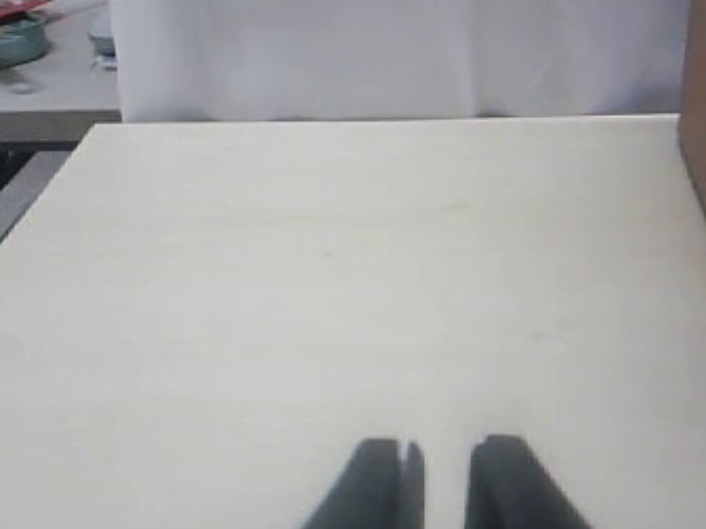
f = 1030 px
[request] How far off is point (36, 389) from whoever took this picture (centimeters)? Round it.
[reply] about 48 cm
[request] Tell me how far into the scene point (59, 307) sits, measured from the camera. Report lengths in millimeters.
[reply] about 531 mm
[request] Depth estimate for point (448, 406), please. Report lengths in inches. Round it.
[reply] about 17 in
